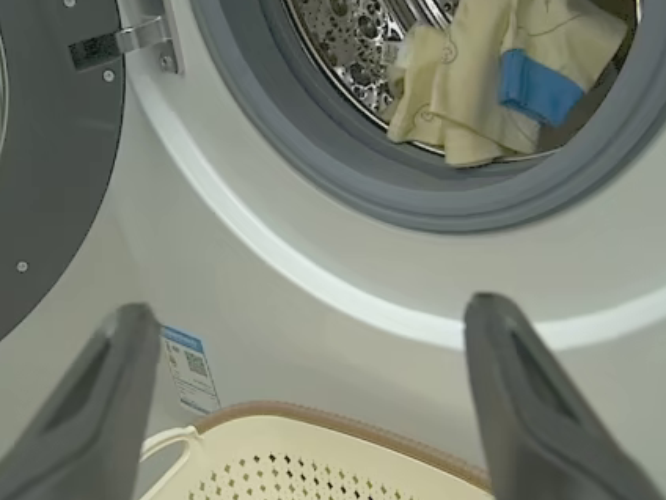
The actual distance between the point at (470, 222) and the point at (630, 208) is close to 0.097 metres.
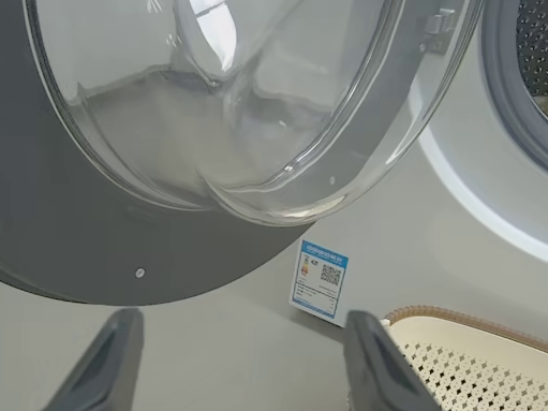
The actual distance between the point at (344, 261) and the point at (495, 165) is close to 0.212 metres.
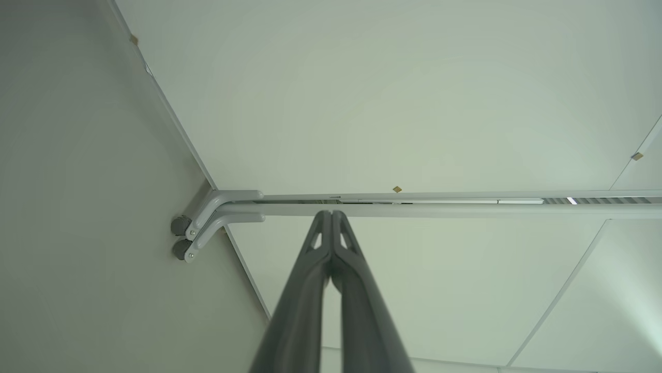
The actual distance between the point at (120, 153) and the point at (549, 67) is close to 0.867 metres.
